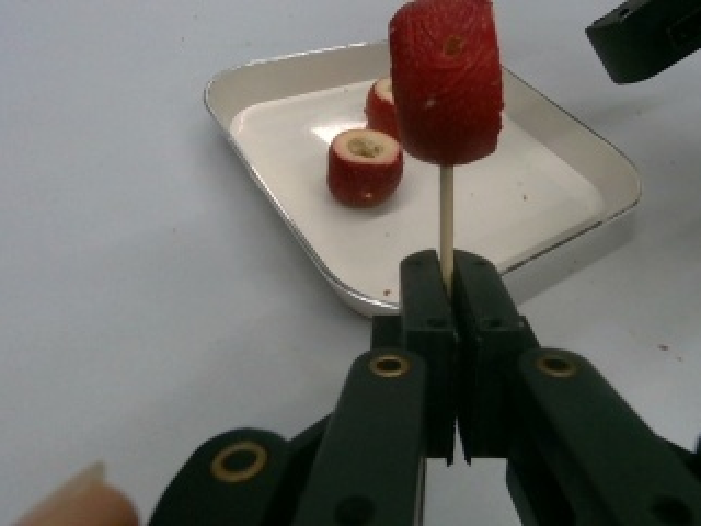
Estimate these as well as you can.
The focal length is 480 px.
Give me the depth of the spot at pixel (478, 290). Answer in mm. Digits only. 81
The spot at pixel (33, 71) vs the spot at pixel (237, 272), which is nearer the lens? spot at pixel (237, 272)
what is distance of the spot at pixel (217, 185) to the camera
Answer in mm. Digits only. 193
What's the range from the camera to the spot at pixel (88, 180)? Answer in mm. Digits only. 188
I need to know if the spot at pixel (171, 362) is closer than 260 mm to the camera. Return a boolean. True
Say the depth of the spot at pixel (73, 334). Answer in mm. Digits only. 146
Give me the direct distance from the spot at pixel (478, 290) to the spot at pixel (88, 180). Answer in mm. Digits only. 166
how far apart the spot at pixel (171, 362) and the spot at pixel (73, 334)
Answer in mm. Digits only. 31
